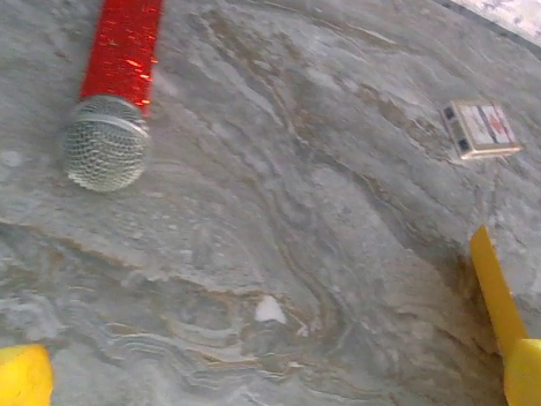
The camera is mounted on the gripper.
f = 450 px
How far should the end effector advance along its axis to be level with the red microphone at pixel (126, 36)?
9 in.
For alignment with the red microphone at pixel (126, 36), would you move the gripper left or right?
Left.
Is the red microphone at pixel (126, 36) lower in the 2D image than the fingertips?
No.
